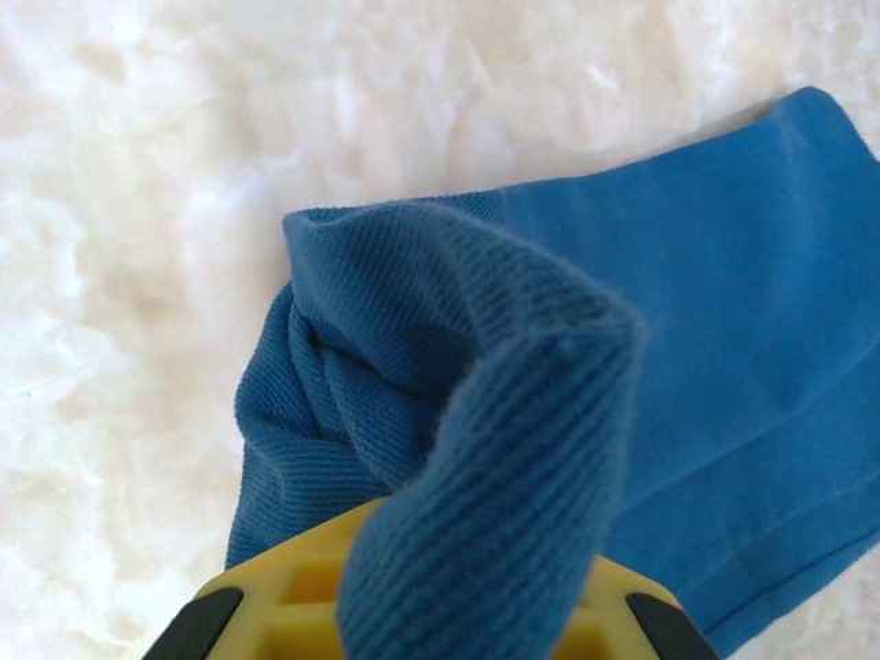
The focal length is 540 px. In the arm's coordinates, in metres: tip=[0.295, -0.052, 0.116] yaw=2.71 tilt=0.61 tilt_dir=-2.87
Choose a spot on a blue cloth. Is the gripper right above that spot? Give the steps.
Blue cloth: at (505, 461)
Where the gripper would land: (291, 414)
Error right in the image ≈ -0.014 m (as if seen from straight overhead; perspective puts the point's pixel right of the landing spot)
Error up in the image ≈ 0.025 m (as if seen from straight overhead; perspective puts the point's pixel below the landing spot)
Image right, in the arm's axes = (cos(yaw), sin(yaw)) = (cos(2.71), sin(2.71)) = (-0.908, 0.418)
Image up, in the arm's axes = (-sin(yaw), cos(yaw)) = (-0.418, -0.908)
Move = error right × image right + error up × image up = -0.014 × (-0.908, 0.418) + 0.025 × (-0.418, -0.908) = (0.002, -0.029) m
Goal = tip + move = (0.295, -0.052) + (0.002, -0.029) = (0.297, -0.081) m
Length of the move = √(0.002² + (-0.029)²) = 0.029 m
Lined up (within 0.02 m)? 0.029 ≥ 0.02, so no
